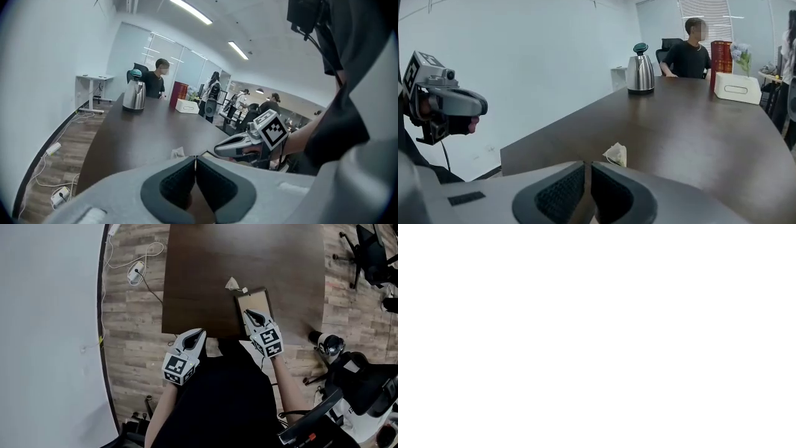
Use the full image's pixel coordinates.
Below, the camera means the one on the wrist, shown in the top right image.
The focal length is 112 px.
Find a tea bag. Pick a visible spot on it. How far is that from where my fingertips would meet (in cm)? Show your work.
Where the fingertips would meet: pixel (581, 160), depth ~ 10.7 cm
Tea bag: pixel (615, 154), depth ~ 23.8 cm
Ahead = object depth - fingertip depth = 23.8 - 10.7 = 13.1 cm
Right of the fingertips ~ 6.7 cm
Down from the fingertips ~ 5.2 cm
Total distance = sqrt(ahead**2 + right**2 + down**2) = sqrt(13.1**2 + 6.7**2 + 5.2**2) = 15.6 cm
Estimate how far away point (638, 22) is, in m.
2.385
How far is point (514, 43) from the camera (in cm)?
113.6
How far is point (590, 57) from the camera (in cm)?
188.6
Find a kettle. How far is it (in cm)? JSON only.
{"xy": [640, 75], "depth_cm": 53.9}
